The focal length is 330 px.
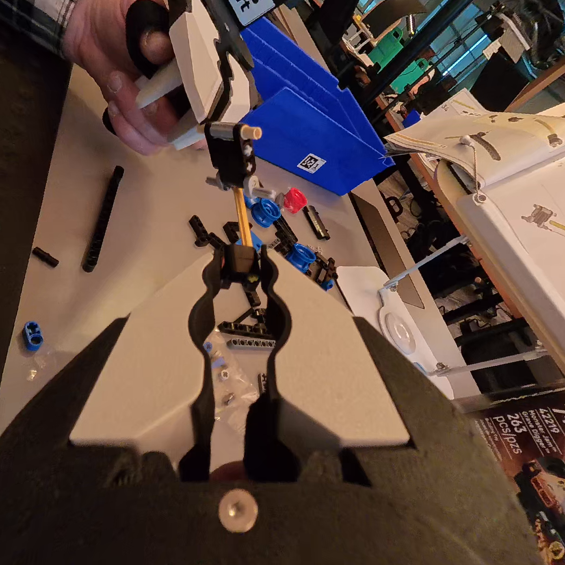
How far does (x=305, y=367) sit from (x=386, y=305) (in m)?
0.451

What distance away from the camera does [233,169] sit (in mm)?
152

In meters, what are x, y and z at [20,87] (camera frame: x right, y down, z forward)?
(-0.199, -0.147, 0.224)

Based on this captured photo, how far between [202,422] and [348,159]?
54.0 centimetres

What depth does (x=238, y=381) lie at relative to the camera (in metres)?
0.257

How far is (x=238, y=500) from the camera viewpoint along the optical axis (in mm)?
51

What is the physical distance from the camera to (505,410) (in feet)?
0.902

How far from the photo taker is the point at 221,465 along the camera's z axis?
0.213 meters

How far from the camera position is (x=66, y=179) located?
236 mm

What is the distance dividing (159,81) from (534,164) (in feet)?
1.318

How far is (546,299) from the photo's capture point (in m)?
0.346

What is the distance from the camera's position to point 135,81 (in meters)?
0.233

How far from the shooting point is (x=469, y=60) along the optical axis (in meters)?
4.389

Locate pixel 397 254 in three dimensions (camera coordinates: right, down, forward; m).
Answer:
(0.219, -0.054, 0.689)

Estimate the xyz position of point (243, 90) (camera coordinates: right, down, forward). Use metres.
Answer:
(-0.028, -0.124, 0.211)

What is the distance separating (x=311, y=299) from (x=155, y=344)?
49 mm
